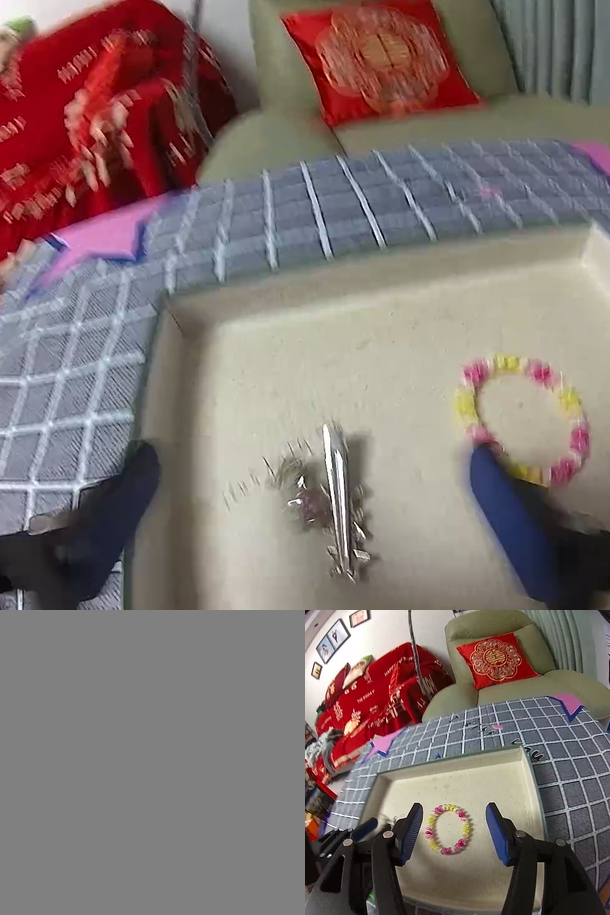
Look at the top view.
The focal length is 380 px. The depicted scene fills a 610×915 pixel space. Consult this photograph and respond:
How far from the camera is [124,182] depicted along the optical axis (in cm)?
70.7

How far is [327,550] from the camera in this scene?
12.8 centimetres

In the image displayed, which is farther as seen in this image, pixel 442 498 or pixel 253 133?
pixel 253 133

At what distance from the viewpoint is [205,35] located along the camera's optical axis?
3.835 ft

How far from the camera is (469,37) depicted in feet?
2.748

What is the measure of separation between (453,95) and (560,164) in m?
0.564

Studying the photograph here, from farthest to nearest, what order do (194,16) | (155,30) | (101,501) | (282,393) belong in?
(155,30) > (194,16) > (282,393) > (101,501)

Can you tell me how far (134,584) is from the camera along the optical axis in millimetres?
102

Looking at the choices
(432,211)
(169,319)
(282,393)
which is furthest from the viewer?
(432,211)

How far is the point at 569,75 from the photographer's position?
0.769 meters

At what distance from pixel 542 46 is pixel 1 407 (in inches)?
55.33

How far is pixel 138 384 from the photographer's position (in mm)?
168

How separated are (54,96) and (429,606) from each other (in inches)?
62.90

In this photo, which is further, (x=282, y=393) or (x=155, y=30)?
(x=155, y=30)

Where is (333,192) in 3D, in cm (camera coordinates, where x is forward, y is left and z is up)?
(33.1, -2.5, 10.0)

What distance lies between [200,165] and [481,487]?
0.759m

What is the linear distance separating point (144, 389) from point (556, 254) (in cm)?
26.3

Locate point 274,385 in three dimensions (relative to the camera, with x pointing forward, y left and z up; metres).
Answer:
(0.192, 0.016, -0.041)

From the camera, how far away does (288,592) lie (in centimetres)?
11.8

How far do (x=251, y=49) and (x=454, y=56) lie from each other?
0.779 m

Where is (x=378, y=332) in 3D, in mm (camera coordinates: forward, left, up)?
(206, -40, -15)

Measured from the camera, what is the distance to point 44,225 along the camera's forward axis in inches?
29.44

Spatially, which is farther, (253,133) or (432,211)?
(253,133)
